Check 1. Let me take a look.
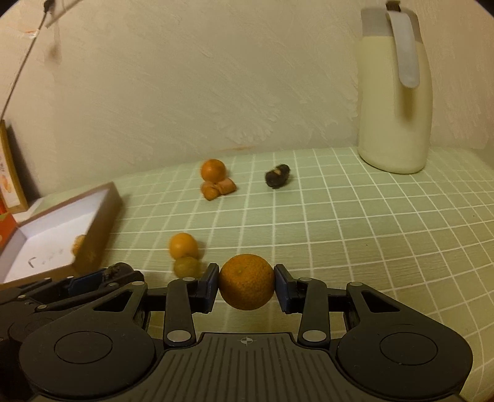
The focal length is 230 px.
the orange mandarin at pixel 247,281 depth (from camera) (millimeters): 120
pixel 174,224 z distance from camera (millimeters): 311
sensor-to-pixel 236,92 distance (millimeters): 394
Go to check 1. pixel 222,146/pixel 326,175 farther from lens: pixel 222,146
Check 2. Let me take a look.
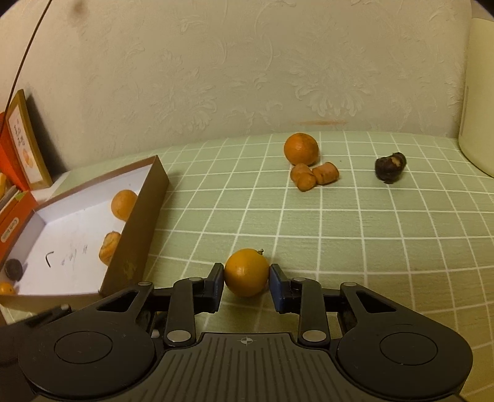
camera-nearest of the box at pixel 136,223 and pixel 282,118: box at pixel 136,223
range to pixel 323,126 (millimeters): 348
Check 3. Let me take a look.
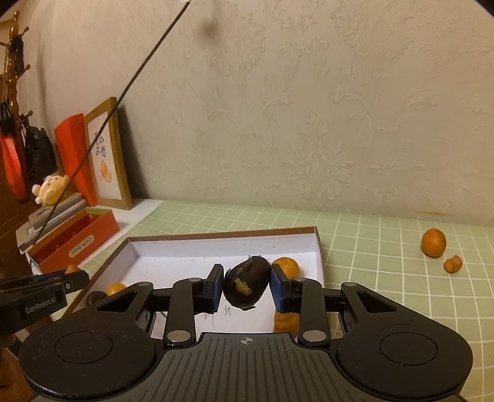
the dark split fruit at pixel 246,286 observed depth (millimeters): 123
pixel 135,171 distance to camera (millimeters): 682
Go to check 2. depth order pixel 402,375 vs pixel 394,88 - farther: pixel 394,88
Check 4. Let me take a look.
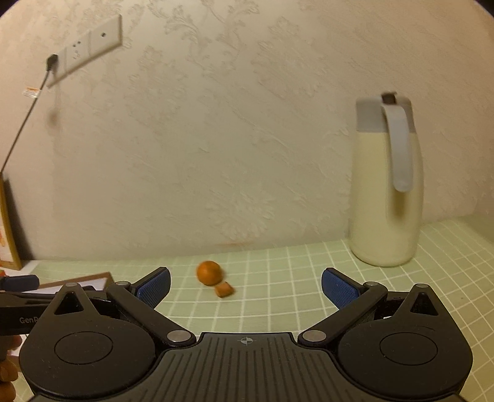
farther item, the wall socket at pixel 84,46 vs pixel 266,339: wall socket at pixel 84,46
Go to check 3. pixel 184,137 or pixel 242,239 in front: pixel 242,239
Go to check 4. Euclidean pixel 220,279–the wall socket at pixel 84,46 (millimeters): 601
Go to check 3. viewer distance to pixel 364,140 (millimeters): 347
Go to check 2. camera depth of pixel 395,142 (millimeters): 272
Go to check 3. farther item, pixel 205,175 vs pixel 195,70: pixel 205,175
